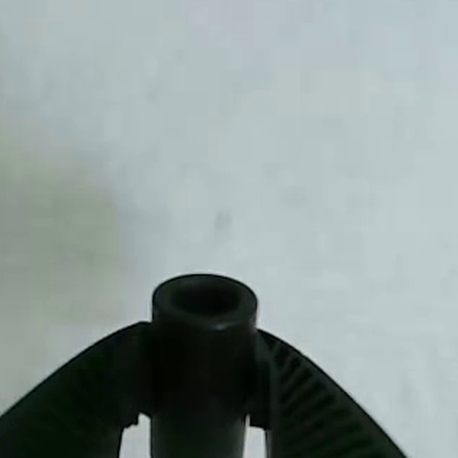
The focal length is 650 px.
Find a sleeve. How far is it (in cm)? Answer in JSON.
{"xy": [203, 339], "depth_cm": 11.5}
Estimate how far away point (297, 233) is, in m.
0.181
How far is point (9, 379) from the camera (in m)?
0.176
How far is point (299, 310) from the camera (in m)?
0.180
